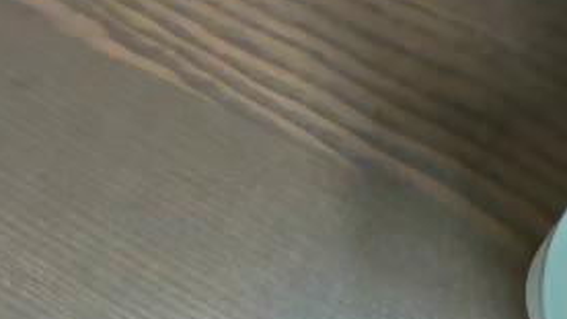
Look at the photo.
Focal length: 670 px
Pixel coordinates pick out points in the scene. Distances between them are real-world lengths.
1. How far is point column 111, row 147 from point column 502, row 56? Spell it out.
seventeen centimetres
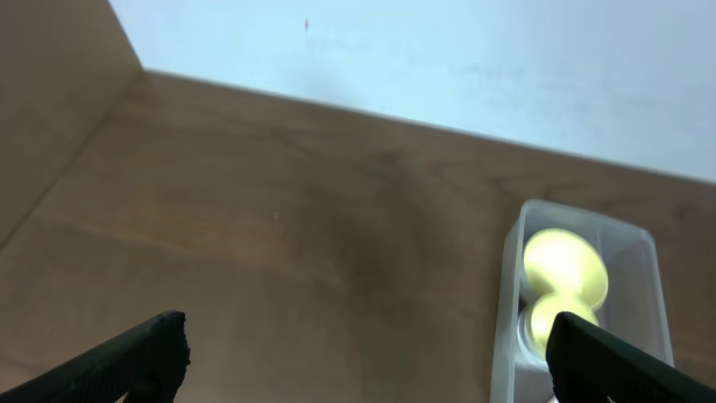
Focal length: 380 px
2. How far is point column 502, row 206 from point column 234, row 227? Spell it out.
forty-five centimetres
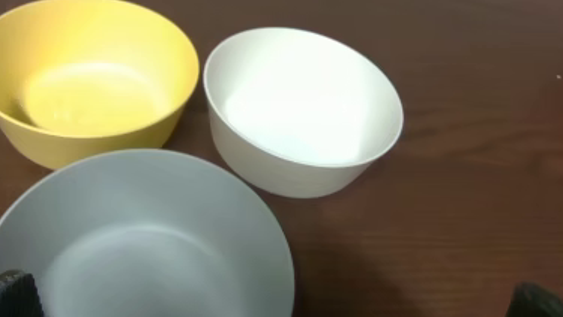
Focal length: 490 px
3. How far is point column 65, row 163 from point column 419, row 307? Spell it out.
twenty centimetres
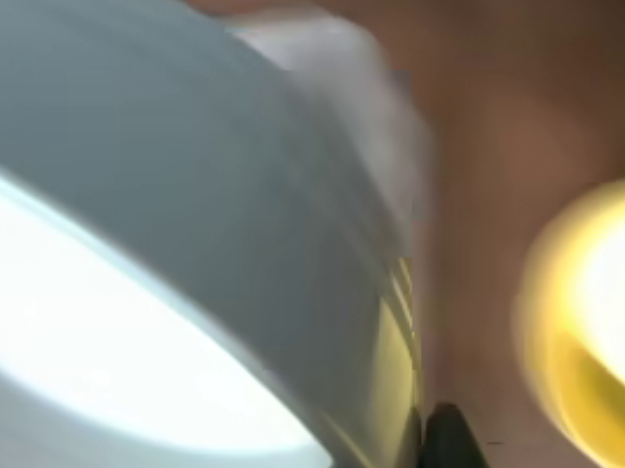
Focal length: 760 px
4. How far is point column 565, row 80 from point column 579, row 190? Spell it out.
six centimetres
